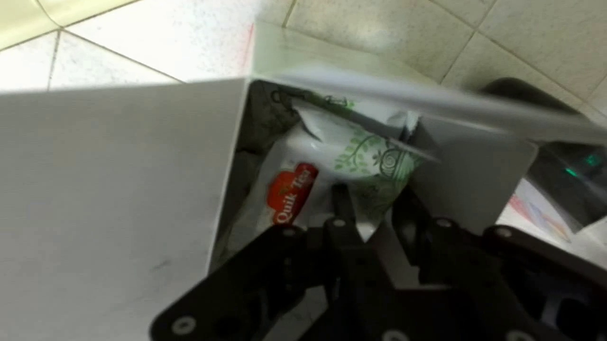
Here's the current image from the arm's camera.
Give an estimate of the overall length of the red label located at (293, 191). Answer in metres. Looks like 0.03 metres.
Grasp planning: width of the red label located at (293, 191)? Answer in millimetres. I'd put it at 18 millimetres.
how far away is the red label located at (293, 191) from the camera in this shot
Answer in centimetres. Roughly 15 centimetres.
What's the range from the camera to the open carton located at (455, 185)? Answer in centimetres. Roughly 16 centimetres from the viewpoint.
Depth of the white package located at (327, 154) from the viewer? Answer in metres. Close to 0.15 metres.
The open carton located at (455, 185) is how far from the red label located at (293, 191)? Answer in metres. approx 0.07 metres
